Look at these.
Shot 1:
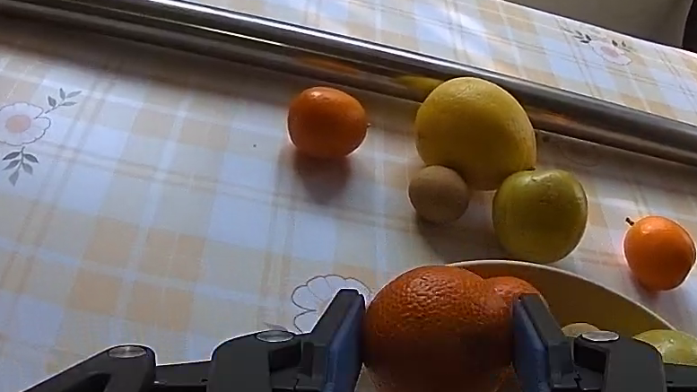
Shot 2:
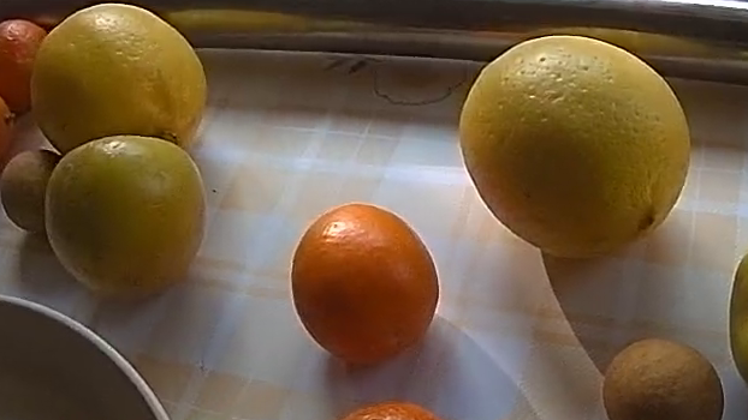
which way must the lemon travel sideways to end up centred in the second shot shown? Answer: Right.
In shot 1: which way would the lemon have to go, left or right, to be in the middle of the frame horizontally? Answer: Left.
